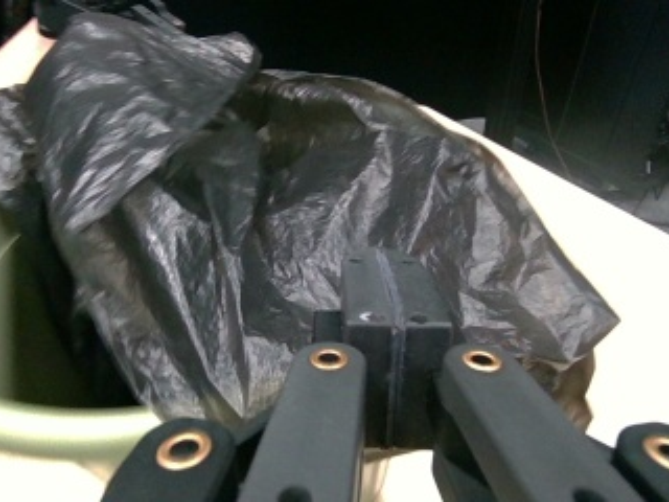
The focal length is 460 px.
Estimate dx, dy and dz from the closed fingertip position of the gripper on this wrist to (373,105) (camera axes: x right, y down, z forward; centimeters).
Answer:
(1.1, -8.0, 11.7)

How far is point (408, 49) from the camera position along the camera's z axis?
1368mm

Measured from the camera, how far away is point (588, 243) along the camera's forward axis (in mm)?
438

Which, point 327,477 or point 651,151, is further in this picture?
point 651,151

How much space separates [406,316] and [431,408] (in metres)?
0.02

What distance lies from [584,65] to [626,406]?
1437mm

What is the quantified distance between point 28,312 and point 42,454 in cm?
12.0

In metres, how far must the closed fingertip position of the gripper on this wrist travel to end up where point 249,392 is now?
0.04

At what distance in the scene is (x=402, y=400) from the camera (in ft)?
0.26

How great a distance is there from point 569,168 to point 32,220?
178.2cm

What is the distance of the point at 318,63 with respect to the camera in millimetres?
1253

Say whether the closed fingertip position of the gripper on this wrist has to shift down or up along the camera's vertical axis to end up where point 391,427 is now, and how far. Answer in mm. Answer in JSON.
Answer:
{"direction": "down", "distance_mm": 25}

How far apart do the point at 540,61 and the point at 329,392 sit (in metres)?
1.72

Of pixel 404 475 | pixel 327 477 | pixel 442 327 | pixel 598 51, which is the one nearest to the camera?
pixel 327 477

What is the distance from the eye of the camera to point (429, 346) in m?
0.08

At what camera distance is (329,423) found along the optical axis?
0.06 meters

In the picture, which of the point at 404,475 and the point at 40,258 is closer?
the point at 40,258

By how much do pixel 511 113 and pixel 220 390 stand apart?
1.71 metres

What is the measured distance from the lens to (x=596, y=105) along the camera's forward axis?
147.1cm

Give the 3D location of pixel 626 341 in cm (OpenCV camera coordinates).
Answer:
(22.5, 7.0, 35.0)

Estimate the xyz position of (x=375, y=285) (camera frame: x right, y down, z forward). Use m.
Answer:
(0.008, 0.007, 0.092)

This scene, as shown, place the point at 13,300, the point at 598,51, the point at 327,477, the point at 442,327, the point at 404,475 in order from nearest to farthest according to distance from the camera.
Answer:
the point at 327,477 < the point at 442,327 < the point at 13,300 < the point at 404,475 < the point at 598,51

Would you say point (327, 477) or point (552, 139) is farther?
point (552, 139)

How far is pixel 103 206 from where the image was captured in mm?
163

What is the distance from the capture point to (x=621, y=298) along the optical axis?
383 millimetres

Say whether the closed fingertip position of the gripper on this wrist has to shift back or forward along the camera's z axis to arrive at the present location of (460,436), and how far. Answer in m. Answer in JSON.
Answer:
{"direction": "back", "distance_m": 0.044}

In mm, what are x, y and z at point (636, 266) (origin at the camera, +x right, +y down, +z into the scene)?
(274, 14, 411)
